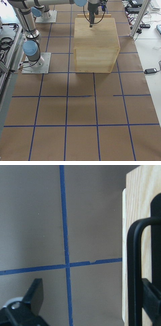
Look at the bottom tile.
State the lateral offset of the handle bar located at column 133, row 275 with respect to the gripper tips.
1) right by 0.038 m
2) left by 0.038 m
1) right by 0.038 m
